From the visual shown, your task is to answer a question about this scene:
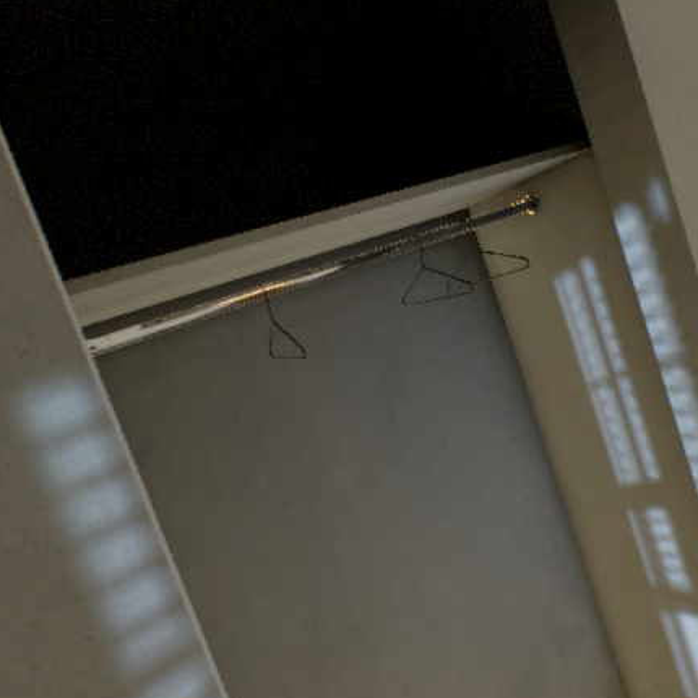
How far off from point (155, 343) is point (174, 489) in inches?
13.1

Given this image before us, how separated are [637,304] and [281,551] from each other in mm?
1014

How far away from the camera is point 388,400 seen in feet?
4.62

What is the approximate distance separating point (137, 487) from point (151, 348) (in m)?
0.72

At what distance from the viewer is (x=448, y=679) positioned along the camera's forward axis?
1.45 m

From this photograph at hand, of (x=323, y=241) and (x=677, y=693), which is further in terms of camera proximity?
(x=677, y=693)

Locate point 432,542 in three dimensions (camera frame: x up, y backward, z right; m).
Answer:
(-0.53, -1.44, 0.23)

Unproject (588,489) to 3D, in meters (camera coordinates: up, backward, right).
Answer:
(-0.41, -1.52, 0.70)

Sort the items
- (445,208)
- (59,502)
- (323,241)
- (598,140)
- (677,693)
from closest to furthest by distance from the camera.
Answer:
(59,502) < (598,140) < (323,241) < (445,208) < (677,693)

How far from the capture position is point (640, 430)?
128 centimetres

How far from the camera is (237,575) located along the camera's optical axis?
4.05ft

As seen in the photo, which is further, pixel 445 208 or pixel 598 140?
pixel 445 208

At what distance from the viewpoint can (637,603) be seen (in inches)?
59.5

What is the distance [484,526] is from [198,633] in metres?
1.13

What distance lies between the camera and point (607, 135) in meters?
0.91

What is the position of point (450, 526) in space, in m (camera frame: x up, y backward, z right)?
(-0.50, -1.47, 0.29)

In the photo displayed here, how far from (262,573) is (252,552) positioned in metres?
0.06

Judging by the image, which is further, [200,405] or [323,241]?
[200,405]

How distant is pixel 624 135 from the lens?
88 cm

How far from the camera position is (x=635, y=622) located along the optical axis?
155cm

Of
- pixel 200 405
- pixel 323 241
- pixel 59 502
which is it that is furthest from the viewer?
pixel 200 405

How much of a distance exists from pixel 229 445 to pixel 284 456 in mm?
139

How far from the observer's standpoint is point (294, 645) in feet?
4.20
